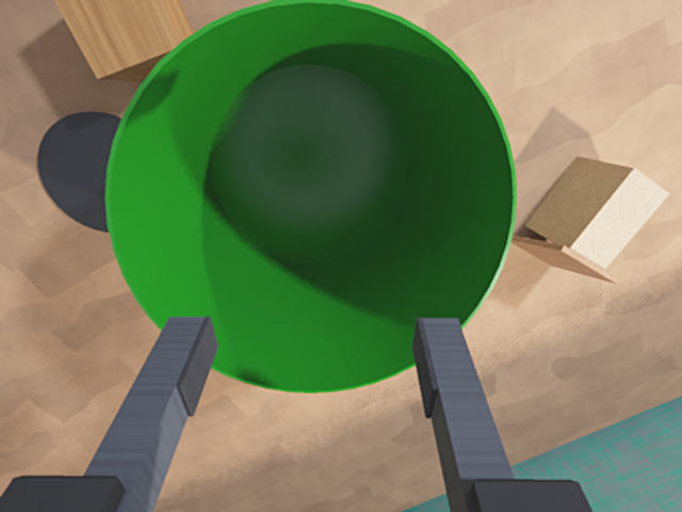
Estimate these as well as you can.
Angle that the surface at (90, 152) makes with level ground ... 0 degrees
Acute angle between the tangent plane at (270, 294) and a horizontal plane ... 86 degrees
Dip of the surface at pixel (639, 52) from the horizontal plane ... 0 degrees
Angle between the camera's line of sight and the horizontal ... 67 degrees
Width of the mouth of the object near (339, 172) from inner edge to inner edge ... 19.9 cm
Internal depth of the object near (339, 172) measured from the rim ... 16.7 cm
